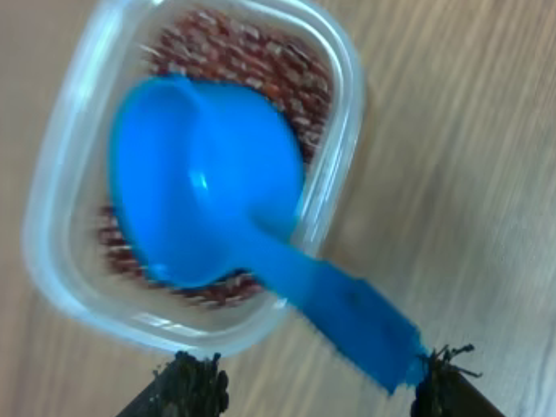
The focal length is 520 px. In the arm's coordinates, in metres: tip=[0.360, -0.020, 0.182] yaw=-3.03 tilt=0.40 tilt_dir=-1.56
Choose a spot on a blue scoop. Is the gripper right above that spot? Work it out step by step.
Blue scoop: at (226, 179)
Going straight down, the gripper lands at: (315, 296)
Gap right in the image ≈ -0.033 m
Gap up in the image ≈ 0.037 m
Image right, in the arm's axes = (cos(yaw), sin(yaw)) = (cos(-3.03), sin(-3.03)) = (-0.994, -0.111)
Image up, in the arm's axes = (-sin(yaw), cos(yaw)) = (0.111, -0.994)
Move = gap right × image right + gap up × image up = -0.033 × (-0.994, -0.111) + 0.037 × (0.111, -0.994) = (0.037, -0.033) m
New position = tip + move = (0.360, -0.020) + (0.037, -0.033) = (0.397, -0.053) m
Distance to move = √(0.037² + (-0.033)²) = 0.050 m
Lined up (within 0.02 m)? 0.050 ≥ 0.02, so no
